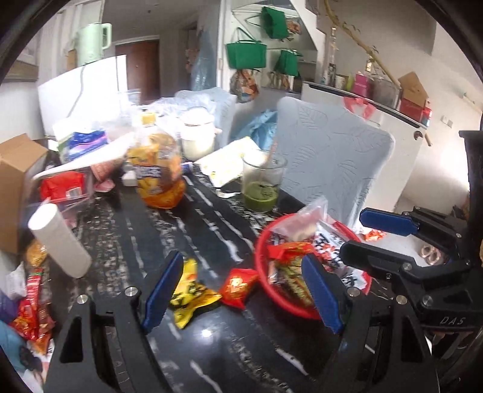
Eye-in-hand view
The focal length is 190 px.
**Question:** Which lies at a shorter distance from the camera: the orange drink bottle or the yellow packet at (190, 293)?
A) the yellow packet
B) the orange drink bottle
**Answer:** A

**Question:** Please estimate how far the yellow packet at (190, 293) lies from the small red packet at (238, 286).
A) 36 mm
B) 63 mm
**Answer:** B

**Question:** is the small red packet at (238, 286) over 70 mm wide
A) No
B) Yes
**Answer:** A

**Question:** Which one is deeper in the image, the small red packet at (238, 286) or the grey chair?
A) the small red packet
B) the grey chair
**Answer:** B

